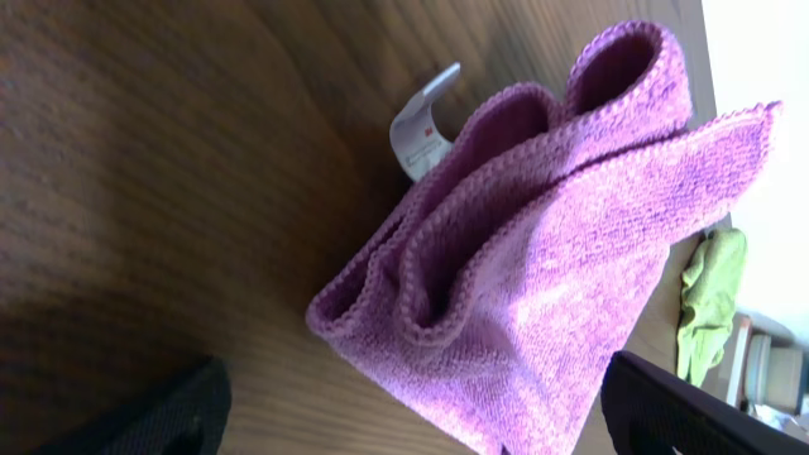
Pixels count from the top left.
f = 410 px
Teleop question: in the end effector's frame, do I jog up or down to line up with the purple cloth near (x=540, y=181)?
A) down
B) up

B)

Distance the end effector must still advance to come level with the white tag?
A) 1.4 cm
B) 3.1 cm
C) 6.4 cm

C)

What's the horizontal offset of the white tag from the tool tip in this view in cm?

0.6 cm to the right

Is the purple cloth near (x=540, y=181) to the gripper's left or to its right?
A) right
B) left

A)

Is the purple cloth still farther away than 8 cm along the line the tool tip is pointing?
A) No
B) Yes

A)

